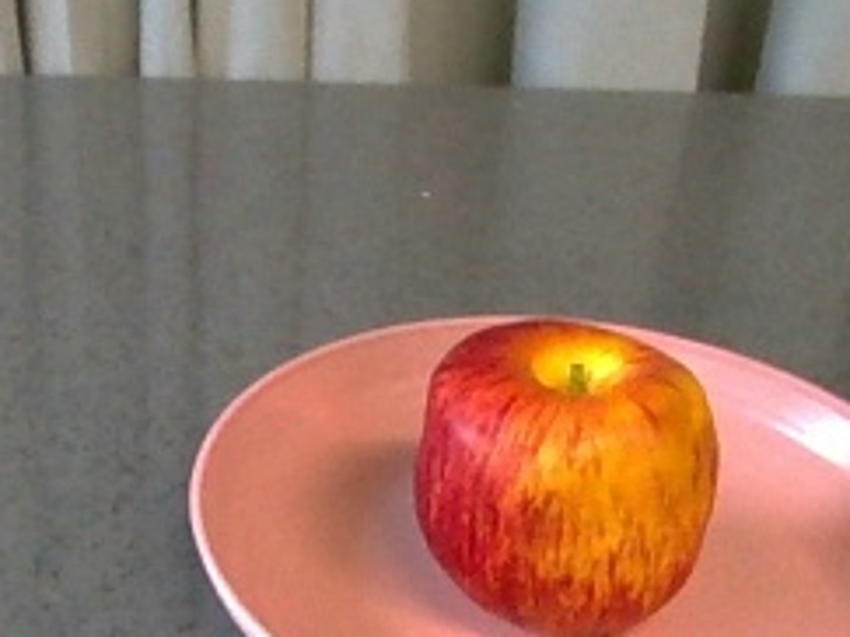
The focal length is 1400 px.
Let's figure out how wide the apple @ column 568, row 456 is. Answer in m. 0.066 m.
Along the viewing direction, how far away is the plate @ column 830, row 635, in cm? 32.8 cm.
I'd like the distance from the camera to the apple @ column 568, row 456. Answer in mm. 295 mm.
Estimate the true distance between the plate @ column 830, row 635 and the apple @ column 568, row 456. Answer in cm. 8.9 cm.
